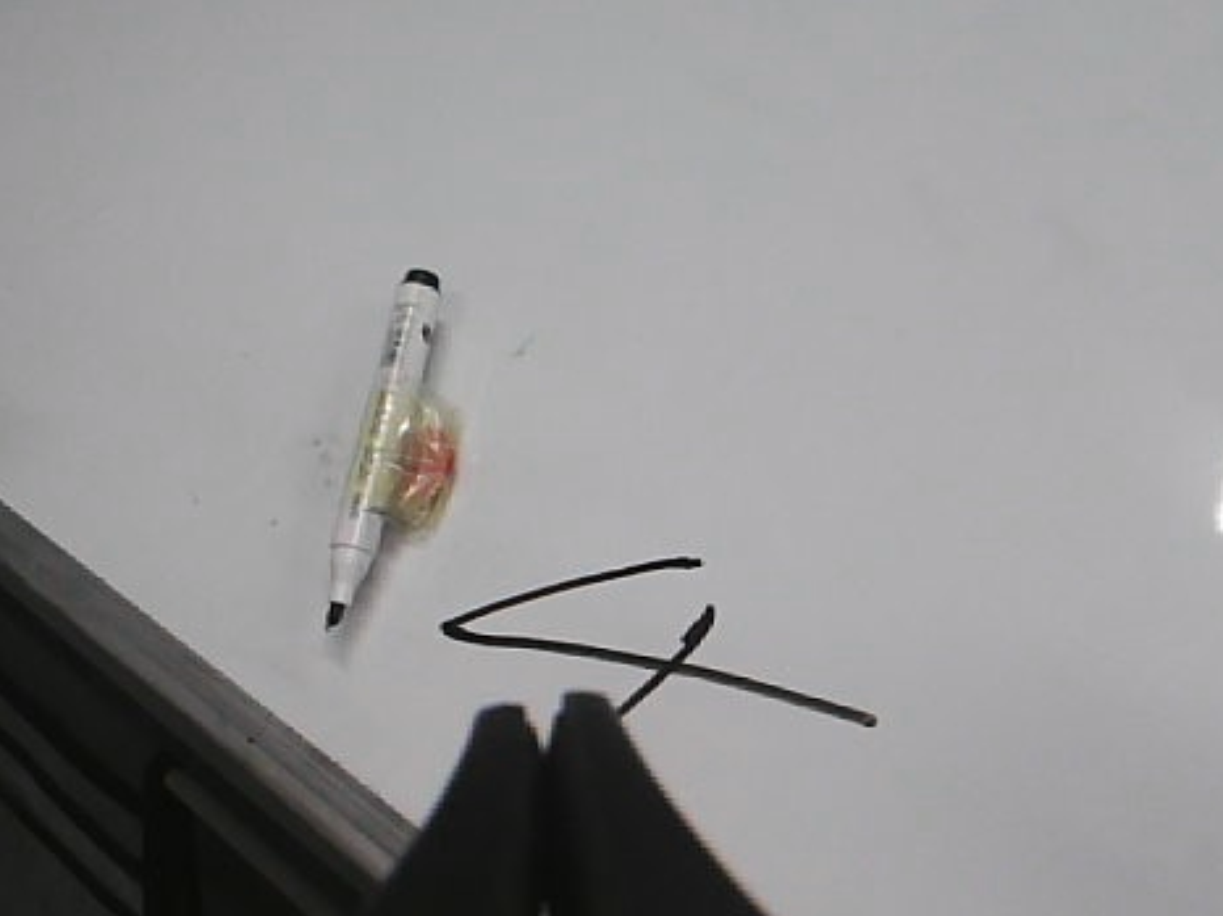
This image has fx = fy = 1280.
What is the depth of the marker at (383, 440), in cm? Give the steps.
True size: about 13.4 cm
Endpoints: (334, 627), (429, 272)
Size in pixels = sqrt((429 - 334)^2 + (627 - 272)^2) = 367 px
Depth = focal length * true size / size in pixels = 1280 * 13.4 / 367 = 46.7 cm
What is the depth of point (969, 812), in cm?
32.6
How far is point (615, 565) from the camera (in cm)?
40.0
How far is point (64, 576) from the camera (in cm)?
49.7
